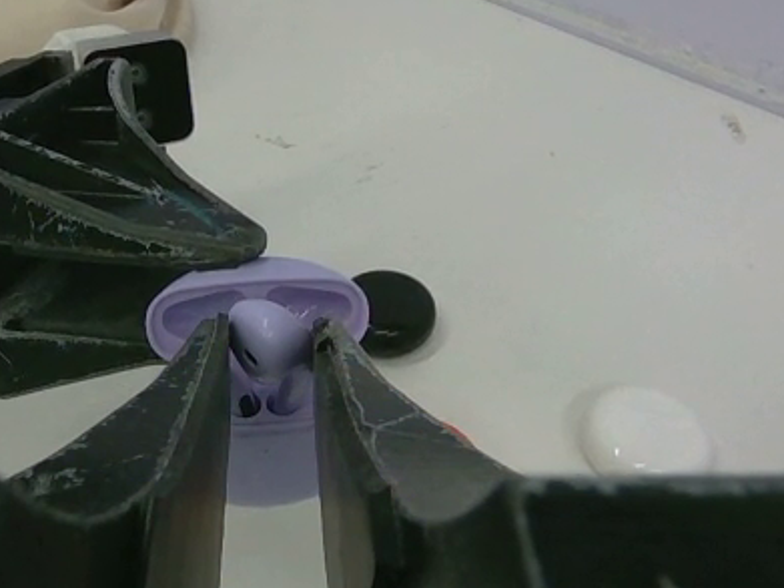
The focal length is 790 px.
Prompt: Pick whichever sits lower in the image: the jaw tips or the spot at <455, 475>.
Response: In the image, the spot at <455, 475> appears lower than the jaw tips.

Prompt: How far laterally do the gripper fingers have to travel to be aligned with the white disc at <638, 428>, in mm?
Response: Roughly 144 mm right for the white disc at <638, 428>.

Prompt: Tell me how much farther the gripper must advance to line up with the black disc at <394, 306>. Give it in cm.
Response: I'd say 12.9 cm.

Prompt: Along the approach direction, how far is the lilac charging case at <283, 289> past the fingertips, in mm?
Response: It's 16 mm.

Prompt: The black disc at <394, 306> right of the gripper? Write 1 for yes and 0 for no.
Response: 1

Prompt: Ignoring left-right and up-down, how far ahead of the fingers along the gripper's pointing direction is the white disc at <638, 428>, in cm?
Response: 5.7 cm from the fingertips.

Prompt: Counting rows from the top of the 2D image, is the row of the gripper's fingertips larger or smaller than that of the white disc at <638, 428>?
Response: The row number is smaller for the gripper's fingertips.

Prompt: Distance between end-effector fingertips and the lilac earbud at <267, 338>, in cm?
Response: That's about 0.4 cm.

